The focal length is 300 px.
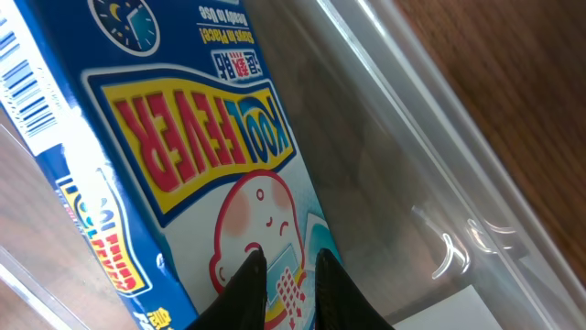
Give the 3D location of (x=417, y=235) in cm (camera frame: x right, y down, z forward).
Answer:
(7.7, 4.3, 17.9)

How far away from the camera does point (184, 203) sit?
3.05 inches

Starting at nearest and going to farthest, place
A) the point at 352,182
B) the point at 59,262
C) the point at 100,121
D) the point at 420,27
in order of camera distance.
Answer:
the point at 100,121 → the point at 420,27 → the point at 352,182 → the point at 59,262

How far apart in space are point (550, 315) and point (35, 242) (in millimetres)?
351

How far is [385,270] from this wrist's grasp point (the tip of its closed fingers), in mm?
116

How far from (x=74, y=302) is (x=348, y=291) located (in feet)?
0.83

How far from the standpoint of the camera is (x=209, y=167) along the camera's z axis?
8.8 cm

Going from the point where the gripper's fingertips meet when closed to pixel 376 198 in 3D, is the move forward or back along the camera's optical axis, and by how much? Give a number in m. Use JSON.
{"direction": "forward", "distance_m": 0.081}

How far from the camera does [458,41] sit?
0.15m

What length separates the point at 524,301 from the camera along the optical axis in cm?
18.3

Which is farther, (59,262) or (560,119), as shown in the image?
(59,262)

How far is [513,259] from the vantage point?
0.18 meters

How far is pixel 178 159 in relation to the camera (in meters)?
0.08

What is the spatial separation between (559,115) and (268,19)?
6.24 inches

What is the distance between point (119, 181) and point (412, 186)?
15.1 centimetres

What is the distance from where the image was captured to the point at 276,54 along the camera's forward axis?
15.9 cm

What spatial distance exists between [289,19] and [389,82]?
0.06m

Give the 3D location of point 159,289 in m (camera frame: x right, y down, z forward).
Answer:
(-0.032, 0.031, 0.072)

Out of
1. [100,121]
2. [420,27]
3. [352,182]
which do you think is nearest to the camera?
[100,121]

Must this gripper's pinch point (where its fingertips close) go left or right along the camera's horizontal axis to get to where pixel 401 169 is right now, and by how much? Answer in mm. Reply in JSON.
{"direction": "right", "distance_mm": 63}

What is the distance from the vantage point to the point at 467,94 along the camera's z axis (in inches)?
6.06

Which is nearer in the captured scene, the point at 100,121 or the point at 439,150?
the point at 100,121

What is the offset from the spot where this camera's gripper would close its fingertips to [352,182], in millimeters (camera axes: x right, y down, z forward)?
(37, -24, 79)

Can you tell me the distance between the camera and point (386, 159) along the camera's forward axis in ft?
0.55

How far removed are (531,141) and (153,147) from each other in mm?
183

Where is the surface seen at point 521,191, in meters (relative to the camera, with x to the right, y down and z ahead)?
(0.130, 0.015, 0.165)

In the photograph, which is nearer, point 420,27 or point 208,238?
point 208,238
